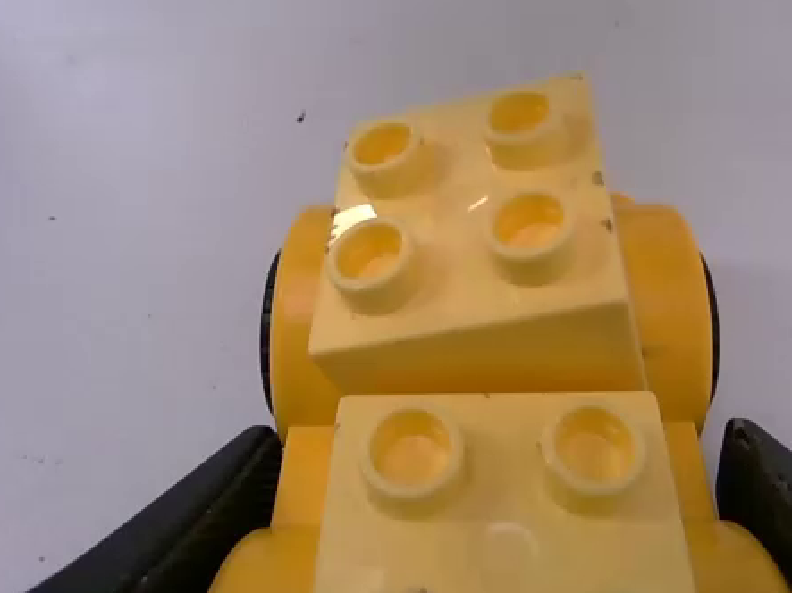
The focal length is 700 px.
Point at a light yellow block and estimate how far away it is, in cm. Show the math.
Position in the image: (481, 509)
Endpoints: (326, 509), (678, 509)
Span in pixels = 678 - 326 = 352 px
True span: about 3.1 cm
Depth = focal length * true span / span in pixels = 700 * 3.1 / 352 = 6.2 cm
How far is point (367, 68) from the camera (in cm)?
16.9
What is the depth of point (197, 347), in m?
0.119
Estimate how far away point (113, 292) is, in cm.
12.7
